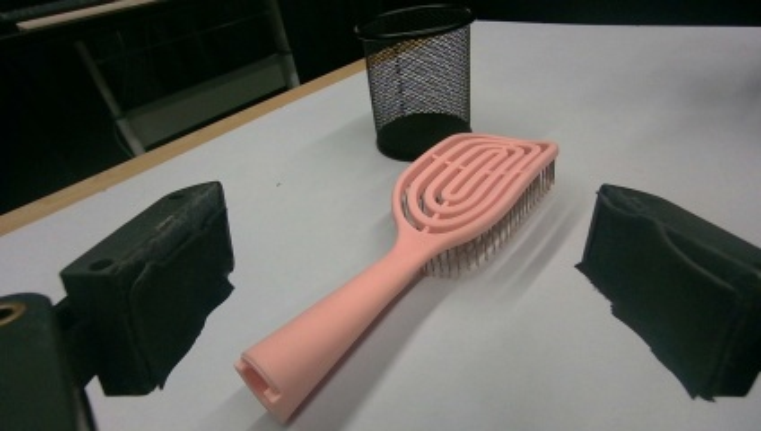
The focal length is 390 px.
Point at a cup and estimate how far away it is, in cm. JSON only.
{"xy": [419, 81], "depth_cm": 28.9}
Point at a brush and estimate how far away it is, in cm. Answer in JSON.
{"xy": [431, 243], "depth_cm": 19.7}
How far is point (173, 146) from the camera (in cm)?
47.5
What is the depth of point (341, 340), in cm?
16.0
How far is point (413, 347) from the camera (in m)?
0.183
